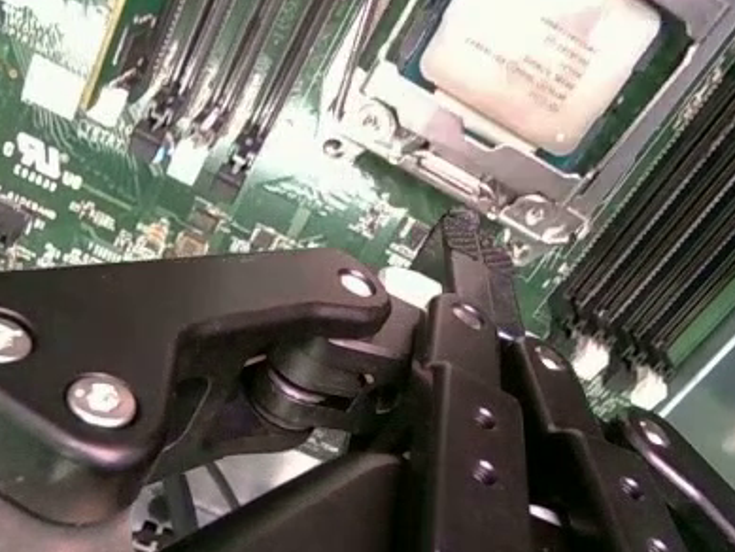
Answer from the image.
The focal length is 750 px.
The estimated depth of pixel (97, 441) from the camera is 6.7 cm.
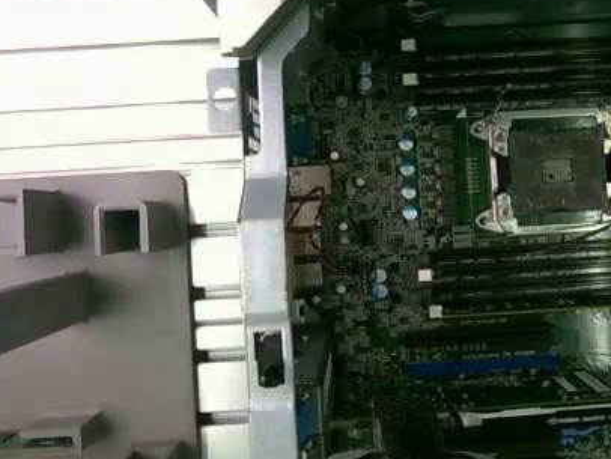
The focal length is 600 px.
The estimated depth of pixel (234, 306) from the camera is 39.0 cm.
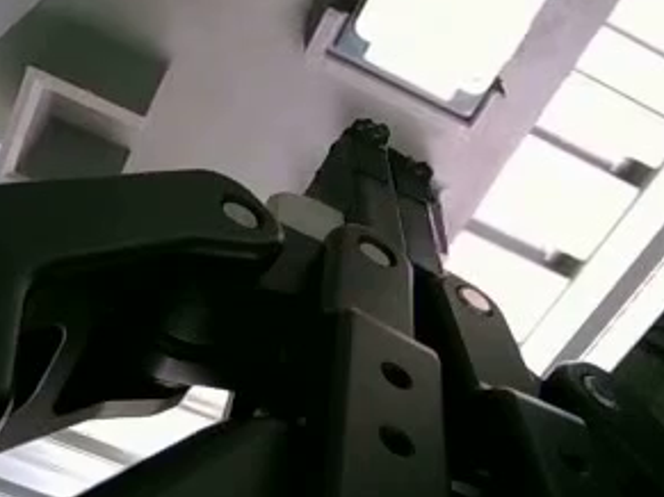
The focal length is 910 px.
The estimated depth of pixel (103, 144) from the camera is 28.3 cm.
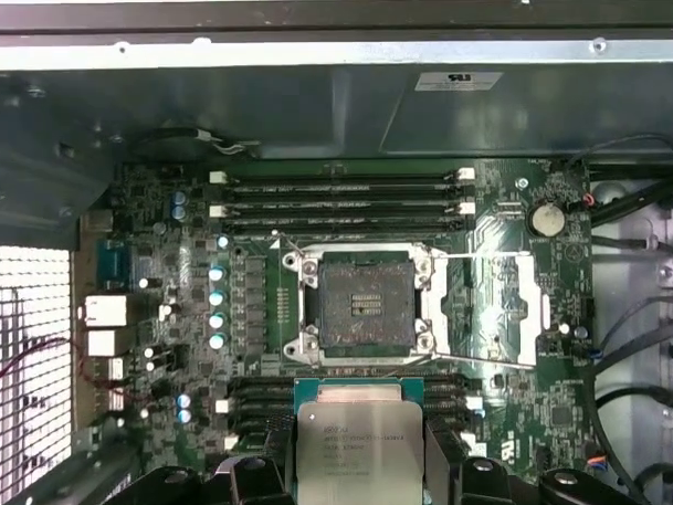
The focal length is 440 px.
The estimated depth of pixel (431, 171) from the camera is 27.4 cm.
